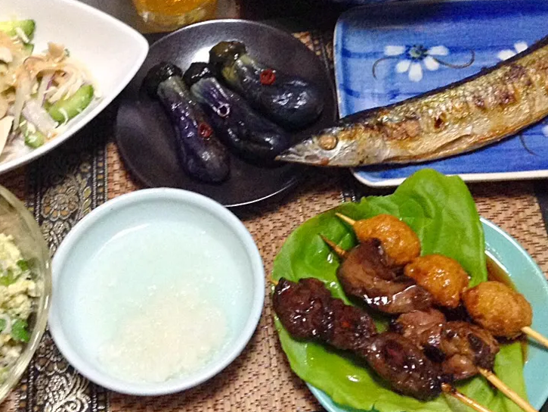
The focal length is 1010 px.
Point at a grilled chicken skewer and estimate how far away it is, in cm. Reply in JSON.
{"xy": [369, 344], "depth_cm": 49.1}
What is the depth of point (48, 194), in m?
0.573
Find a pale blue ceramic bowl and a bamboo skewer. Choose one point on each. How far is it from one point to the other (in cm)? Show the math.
Pale blue ceramic bowl: at (149, 263), depth: about 54.0 cm
Bamboo skewer: at (482, 371), depth: about 48.0 cm
Difference across the image: about 16.7 cm
Depth difference = 54.0 - 48.0 = 6.0 cm
Straight-line distance = sqrt(difference across the image^2 + depth difference^2) = sqrt(16.7^2 + 6.0^2) = 17.7 cm
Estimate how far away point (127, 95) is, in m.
0.587
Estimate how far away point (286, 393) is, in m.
0.506
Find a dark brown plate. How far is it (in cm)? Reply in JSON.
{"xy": [157, 129], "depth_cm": 58.0}
